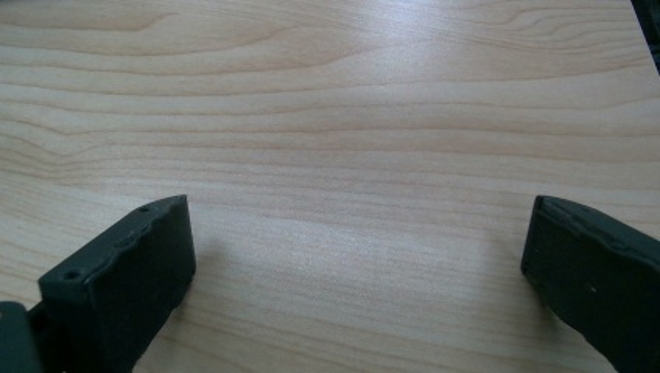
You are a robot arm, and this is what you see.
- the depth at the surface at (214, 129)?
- 0.118 m
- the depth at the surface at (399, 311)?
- 0.091 m
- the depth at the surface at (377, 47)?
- 0.137 m
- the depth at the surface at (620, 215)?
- 0.104 m
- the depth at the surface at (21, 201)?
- 0.105 m
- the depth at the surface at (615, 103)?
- 0.124 m
